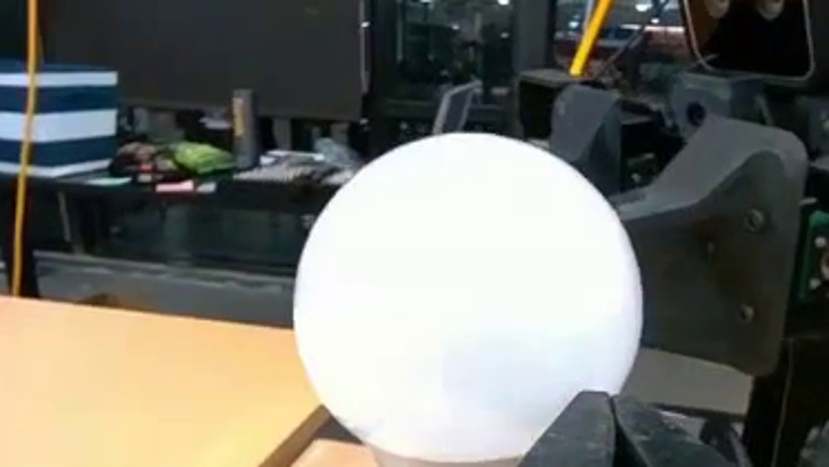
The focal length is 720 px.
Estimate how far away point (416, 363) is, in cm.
12.5
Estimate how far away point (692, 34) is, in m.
0.204
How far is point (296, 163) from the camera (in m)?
1.895
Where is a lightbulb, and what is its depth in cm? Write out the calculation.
Location: (472, 290)
Edges: (334, 412), (595, 191)
Size in the image = sqrt((595 - 334)**2 + (412 - 191)**2) = 342 px
True size ~ 6.1 cm
Depth = focal length * true size / size in the image = 720 * 6.1 / 342 = 12.8 cm
